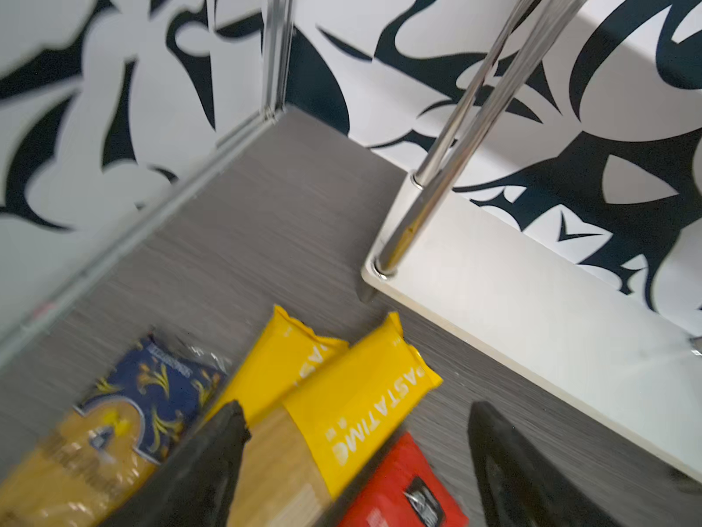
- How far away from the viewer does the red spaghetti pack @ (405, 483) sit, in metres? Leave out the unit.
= 0.259
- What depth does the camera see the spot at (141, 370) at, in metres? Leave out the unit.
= 0.242
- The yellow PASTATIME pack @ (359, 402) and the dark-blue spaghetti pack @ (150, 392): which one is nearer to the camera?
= dark-blue spaghetti pack
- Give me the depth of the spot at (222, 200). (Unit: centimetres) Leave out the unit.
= 37.9
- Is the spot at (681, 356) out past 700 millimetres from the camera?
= Nope.
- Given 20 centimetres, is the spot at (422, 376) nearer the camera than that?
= Nope.
